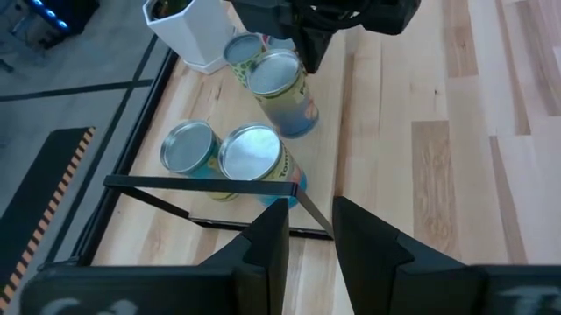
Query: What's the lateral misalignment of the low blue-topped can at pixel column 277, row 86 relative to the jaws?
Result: 1.8 centimetres left
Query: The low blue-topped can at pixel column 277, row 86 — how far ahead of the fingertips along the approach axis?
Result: 23.5 centimetres
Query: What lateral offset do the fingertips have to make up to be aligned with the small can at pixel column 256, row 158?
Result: 3.8 centimetres left
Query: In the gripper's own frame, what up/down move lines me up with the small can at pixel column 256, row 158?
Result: 4.0 centimetres down
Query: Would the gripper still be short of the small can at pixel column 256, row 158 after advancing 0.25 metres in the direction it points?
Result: no
